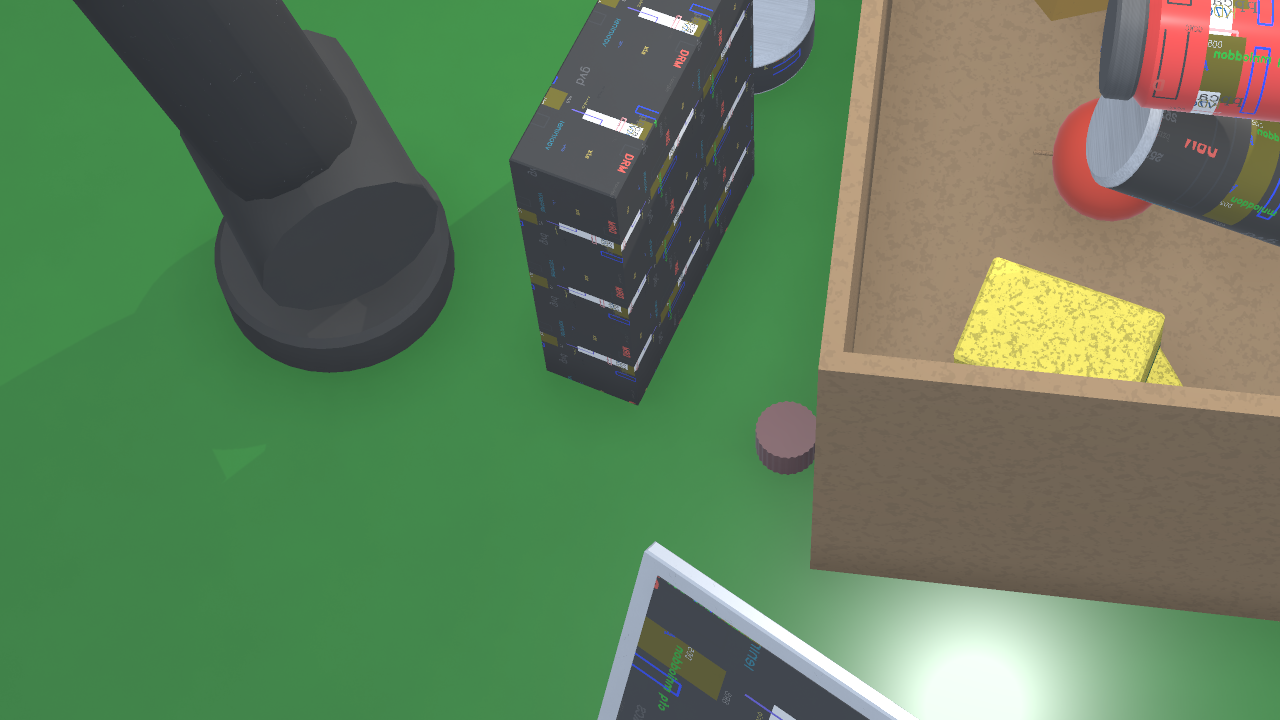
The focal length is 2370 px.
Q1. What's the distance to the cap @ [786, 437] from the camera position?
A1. approx. 120.9 centimeters

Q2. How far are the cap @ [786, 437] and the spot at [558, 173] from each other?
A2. approx. 22.0 centimeters

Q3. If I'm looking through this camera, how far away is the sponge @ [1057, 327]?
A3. approx. 117.1 centimeters

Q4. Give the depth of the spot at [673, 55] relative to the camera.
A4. approx. 109.2 centimeters

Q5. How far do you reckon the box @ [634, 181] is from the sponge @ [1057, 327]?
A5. approx. 23.8 centimeters

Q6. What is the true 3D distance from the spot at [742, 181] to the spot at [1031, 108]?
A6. approx. 17.0 centimeters

